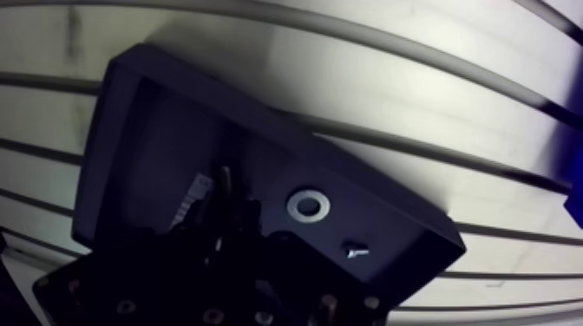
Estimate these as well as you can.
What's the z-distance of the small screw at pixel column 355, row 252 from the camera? 19.9 cm
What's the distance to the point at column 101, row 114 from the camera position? 12.8 cm
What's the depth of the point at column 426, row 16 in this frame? 13.1 cm
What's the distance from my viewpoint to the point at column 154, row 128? 15.9 cm
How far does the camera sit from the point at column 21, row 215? 20.7 cm
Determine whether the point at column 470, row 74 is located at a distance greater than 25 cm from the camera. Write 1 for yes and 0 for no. 0
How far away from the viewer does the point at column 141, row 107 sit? 15.2 cm
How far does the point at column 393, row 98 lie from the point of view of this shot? 15.5 cm
